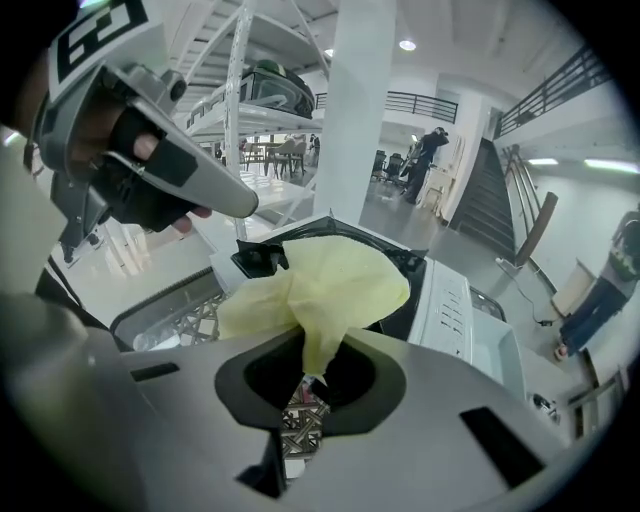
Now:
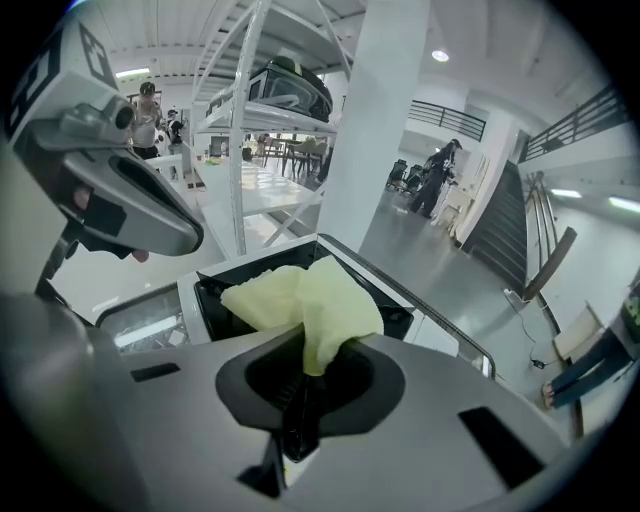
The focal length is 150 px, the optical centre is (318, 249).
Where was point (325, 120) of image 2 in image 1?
[309, 117]
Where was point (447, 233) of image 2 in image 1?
[433, 214]
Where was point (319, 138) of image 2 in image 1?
[297, 138]
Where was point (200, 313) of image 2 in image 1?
[245, 277]
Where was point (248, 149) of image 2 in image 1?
hidden
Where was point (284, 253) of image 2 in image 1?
[305, 226]
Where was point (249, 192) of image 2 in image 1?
hidden
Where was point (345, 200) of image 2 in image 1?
[337, 189]
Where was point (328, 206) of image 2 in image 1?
[321, 197]
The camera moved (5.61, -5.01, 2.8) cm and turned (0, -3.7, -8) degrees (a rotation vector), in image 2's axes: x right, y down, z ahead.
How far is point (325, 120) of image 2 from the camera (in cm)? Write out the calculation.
Match in image 1: (309, 117)
Lens distortion: too large to triangulate
Estimated depth ≈ 60.5 cm
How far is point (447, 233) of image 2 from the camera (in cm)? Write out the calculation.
Match in image 1: (433, 214)
Lens distortion: too large to triangulate
Estimated depth ≈ 217.2 cm
